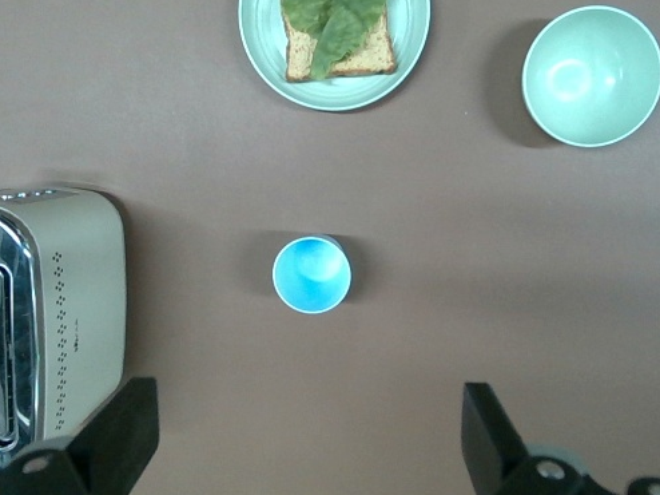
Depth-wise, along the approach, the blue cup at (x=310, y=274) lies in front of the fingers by 0.425 meters.
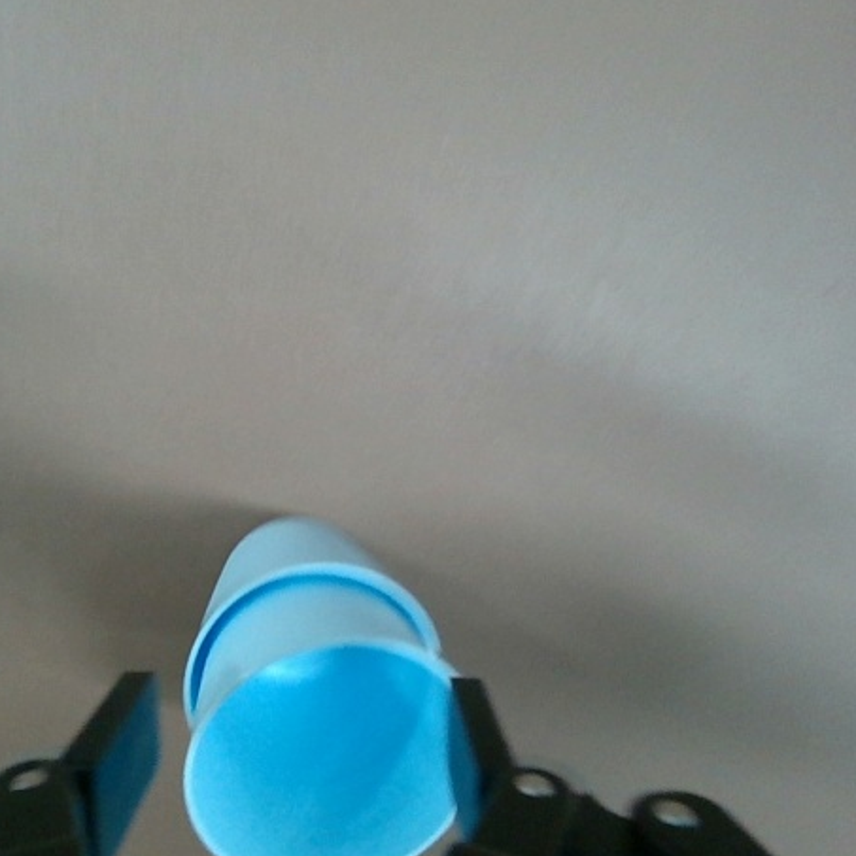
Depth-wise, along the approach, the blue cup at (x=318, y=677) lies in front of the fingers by 0.078 meters.
